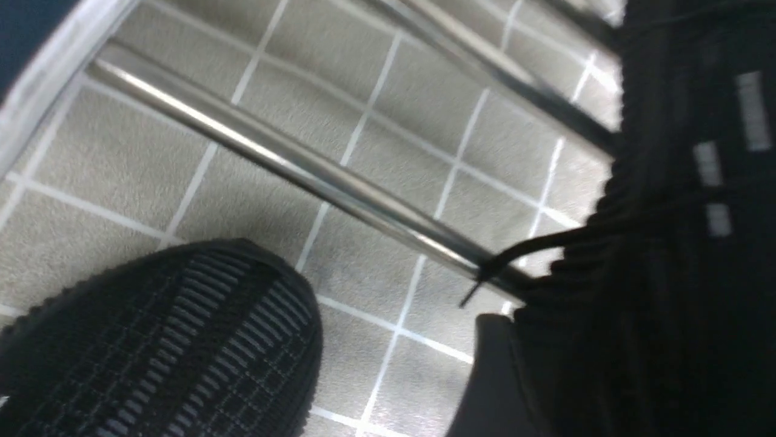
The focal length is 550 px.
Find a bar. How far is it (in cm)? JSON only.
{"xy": [122, 68], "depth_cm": 12.0}
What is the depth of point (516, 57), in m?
0.260
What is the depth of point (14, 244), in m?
0.182
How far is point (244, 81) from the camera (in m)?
0.214
